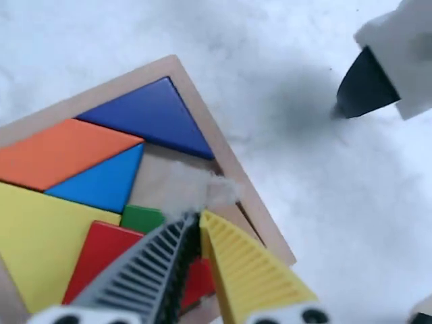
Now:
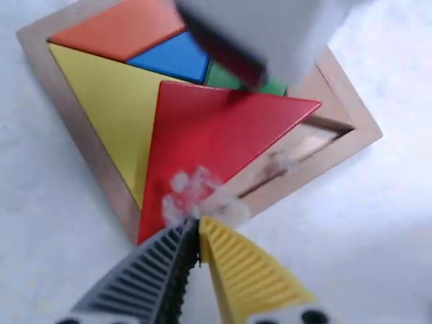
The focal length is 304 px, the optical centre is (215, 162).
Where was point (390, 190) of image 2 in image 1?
hidden
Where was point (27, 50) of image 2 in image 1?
out of view
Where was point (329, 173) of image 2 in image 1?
hidden
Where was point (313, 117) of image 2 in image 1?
hidden
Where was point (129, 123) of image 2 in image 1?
[42, 256]
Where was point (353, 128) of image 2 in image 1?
hidden
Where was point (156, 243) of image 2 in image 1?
on the gripper
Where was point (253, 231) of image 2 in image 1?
out of view
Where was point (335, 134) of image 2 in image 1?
hidden
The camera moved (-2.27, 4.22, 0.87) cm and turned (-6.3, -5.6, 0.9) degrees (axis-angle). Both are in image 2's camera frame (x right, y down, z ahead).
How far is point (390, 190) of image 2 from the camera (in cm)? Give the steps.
Match in image 1: hidden, so can't triangulate
Depth ≈ 14.3 cm
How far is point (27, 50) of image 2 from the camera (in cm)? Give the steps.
Match in image 1: out of view, so can't triangulate
Depth ≈ 13.1 cm
